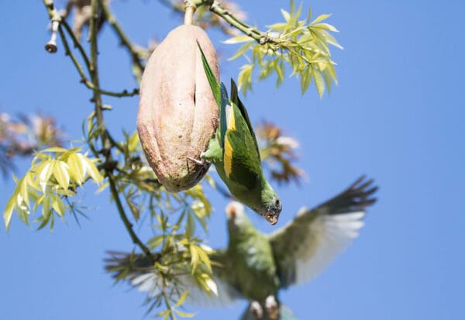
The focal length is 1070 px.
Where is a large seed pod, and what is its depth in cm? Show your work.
Pixel: (177, 108)
Opposite edges: (173, 190), (184, 25)
Span in pixels = √((184 − 173)² + (190 − 25)²) = 165 px
Real span ≈ 19.1 cm
Distance = focal length × real span ÷ span in pixels = 1070 × 19.1 ÷ 165 = 123.9 cm
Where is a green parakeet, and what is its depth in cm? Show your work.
Pixel: (239, 152)
Opposite edges: (198, 46), (271, 223)
Span in pixels = √((271 − 198)² + (223 − 46)²) = 191 px
Real span ≈ 21.9 cm
Distance = focal length × real span ÷ span in pixels = 1070 × 21.9 ÷ 191 = 122.7 cm
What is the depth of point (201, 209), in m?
1.577
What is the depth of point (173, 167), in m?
1.223
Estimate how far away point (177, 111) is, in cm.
122.1
